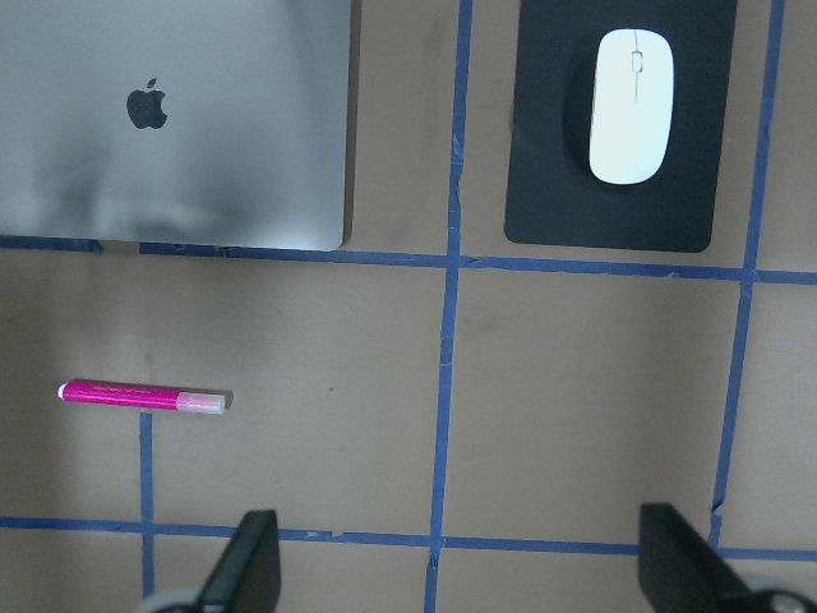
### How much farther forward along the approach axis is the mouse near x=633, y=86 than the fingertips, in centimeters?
Estimated 30 cm.

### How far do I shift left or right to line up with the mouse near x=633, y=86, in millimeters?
Close to 151 mm right.

